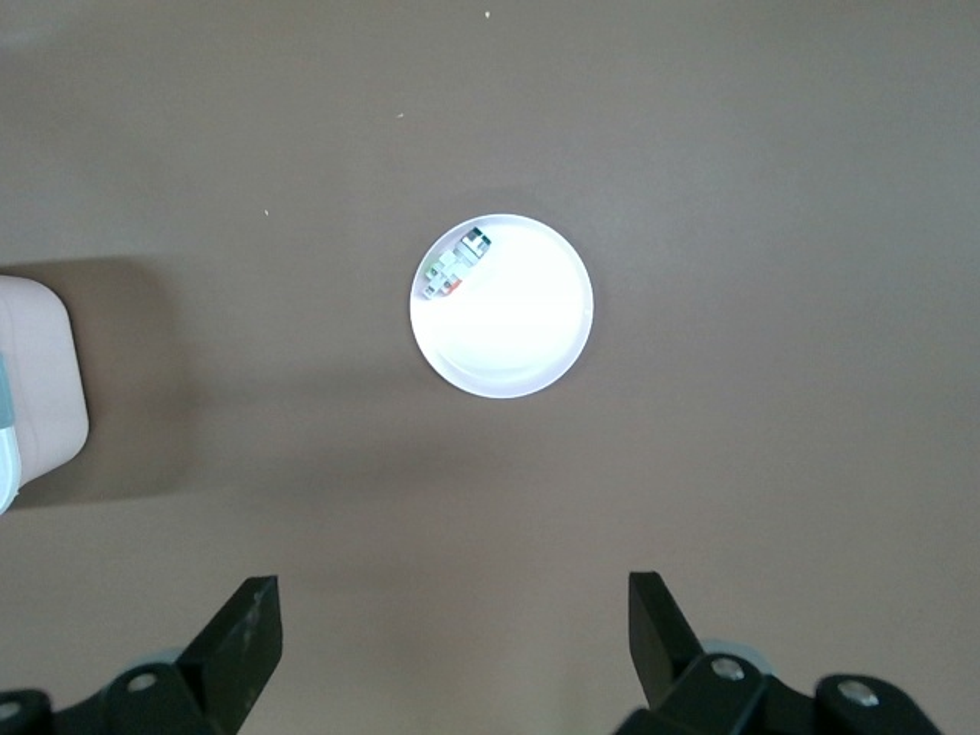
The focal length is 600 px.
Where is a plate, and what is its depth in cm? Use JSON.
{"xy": [509, 329], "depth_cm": 61.2}
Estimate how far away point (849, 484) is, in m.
0.638
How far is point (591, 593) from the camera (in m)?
0.655
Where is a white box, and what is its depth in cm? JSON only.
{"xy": [49, 432], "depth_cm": 55.2}
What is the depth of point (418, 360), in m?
0.620
